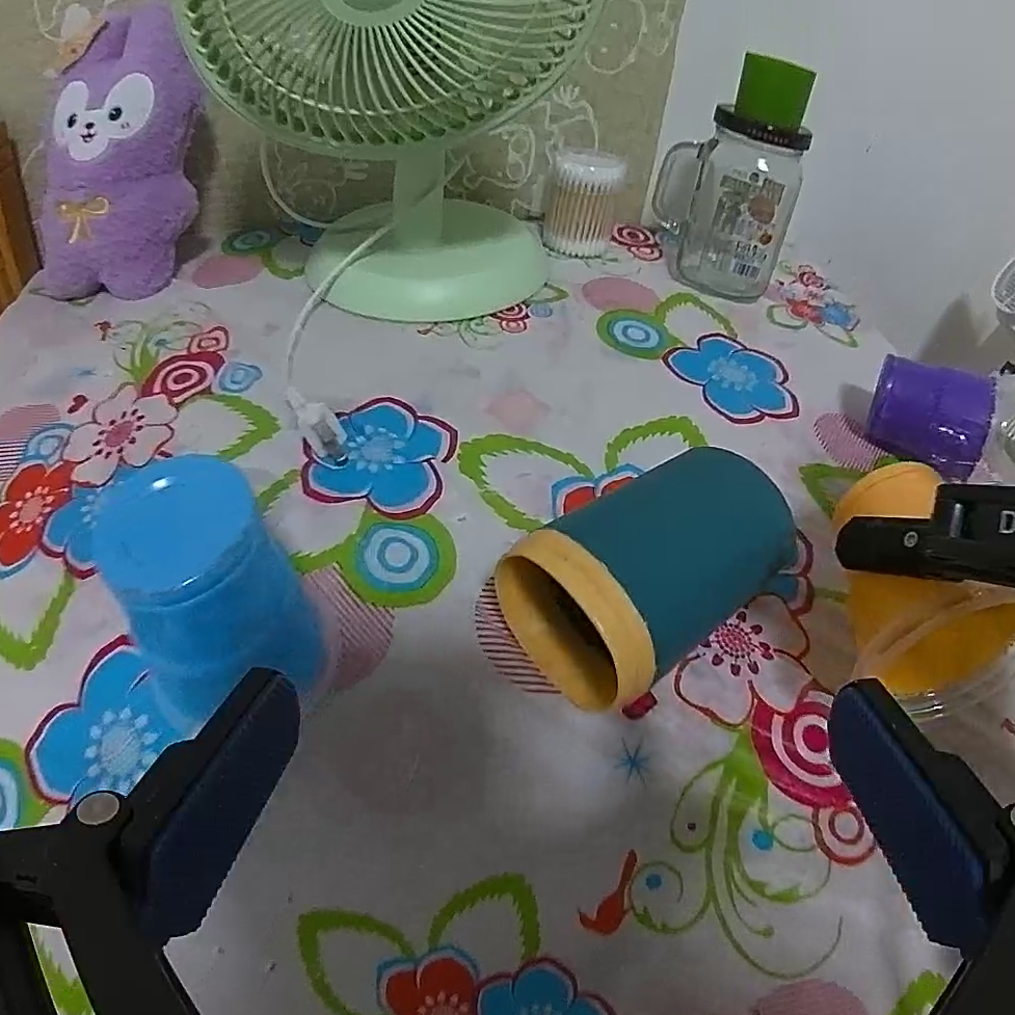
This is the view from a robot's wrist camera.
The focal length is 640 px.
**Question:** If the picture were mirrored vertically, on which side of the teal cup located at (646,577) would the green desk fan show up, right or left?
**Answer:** left

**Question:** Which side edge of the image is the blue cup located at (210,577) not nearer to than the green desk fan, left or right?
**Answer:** right

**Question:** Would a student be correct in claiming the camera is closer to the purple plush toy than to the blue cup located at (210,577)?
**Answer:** no

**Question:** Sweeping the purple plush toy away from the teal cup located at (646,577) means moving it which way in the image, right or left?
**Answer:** left

